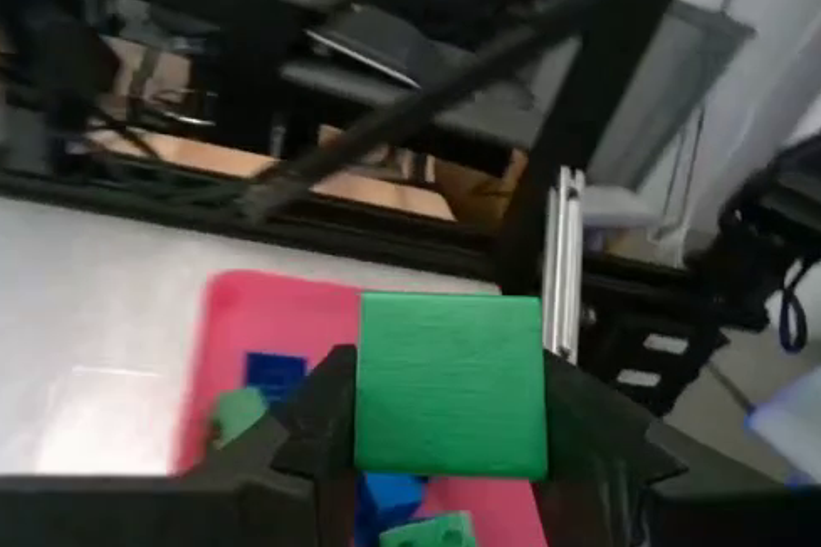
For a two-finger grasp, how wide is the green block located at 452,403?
Best guess: 3.0 cm.
